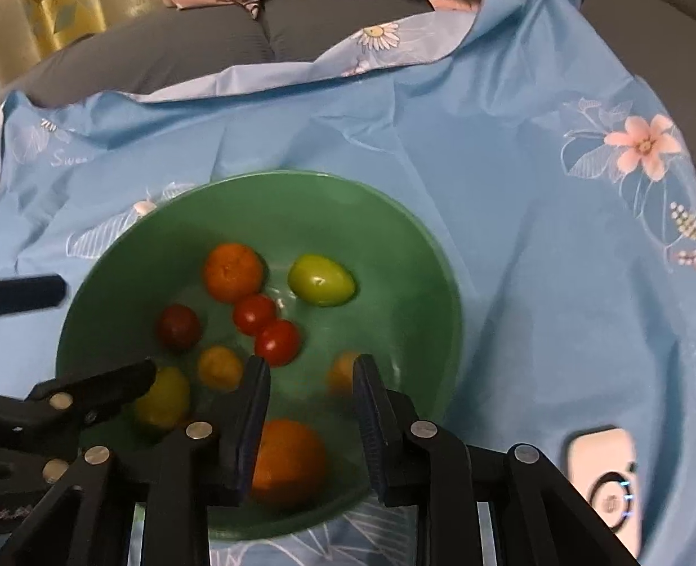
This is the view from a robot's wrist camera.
Which object, the orange at x=288, y=460 or the green bowl at x=401, y=239, has more distance to the camera?
1) the green bowl
2) the orange
-> 1)
Which object, point x=250, y=136 or the blue flowered cloth at x=541, y=204, has more distance to the camera?
1) point x=250, y=136
2) the blue flowered cloth at x=541, y=204
-> 1)
Which object, point x=447, y=322 or the small yellow-orange ball at x=219, y=367, has more distance to the camera?
1) point x=447, y=322
2) the small yellow-orange ball at x=219, y=367
-> 2)
Which object, point x=361, y=333 or point x=85, y=98, has more distance to the camera?
1) point x=85, y=98
2) point x=361, y=333
-> 1)
Which object, point x=24, y=190 or point x=530, y=214, has more distance to the camera?
1) point x=530, y=214
2) point x=24, y=190
-> 2)
Can you tell how far point x=232, y=334 is from the camera?
1) 0.129 m
2) 0.222 m
-> 2)
how far between the small yellow-orange ball at x=219, y=367 and the blue flowered cloth at x=541, y=204
1) 0.130 m
2) 0.205 m
3) 0.321 m
-> 3)
